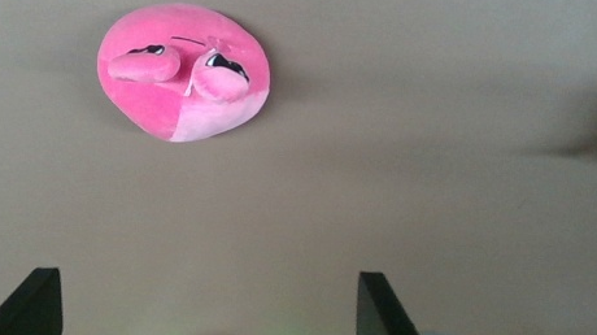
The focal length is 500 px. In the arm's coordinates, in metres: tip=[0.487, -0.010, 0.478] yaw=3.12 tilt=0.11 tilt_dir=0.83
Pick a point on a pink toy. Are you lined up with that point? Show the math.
Pink toy: pixel (178, 90)
Where the gripper would land: (256, 111)
Gap right in the picture ≈ -0.070 m
Gap up in the picture ≈ 0.033 m
Picture right, in the arm's axes = (cos(yaw), sin(yaw)) = (cos(3.12), sin(3.12)) = (-1.000, 0.022)
Picture up, in the arm's axes = (-sin(yaw), cos(yaw)) = (-0.022, -1.000)
Move = gap right × picture right + gap up × picture up = -0.070 × (-1.000, 0.022) + 0.033 × (-0.022, -1.000) = (0.069, -0.035) m
Target = tip + move = (0.487, -0.010) + (0.069, -0.035) = (0.556, -0.045) m
Distance to move = √(0.069² + (-0.035)²) = 0.077 m
Lined up (within 0.02 m)? 0.077 ≥ 0.02, so no
